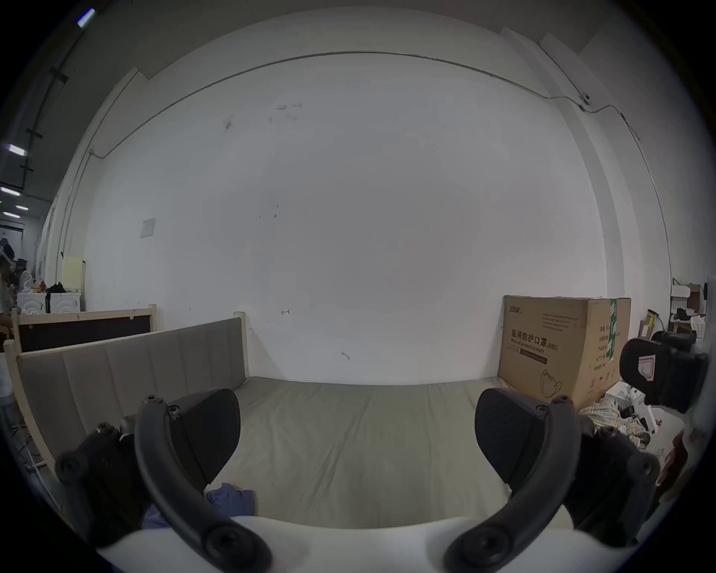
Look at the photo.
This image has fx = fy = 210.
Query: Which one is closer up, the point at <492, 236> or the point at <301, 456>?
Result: point at <301, 456>
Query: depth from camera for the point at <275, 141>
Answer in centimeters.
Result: 111.6
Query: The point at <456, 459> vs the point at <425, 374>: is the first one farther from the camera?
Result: no
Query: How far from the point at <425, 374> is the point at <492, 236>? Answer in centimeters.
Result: 87.2
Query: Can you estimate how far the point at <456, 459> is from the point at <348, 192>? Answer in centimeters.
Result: 126.2
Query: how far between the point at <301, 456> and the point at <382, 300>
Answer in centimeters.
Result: 78.8
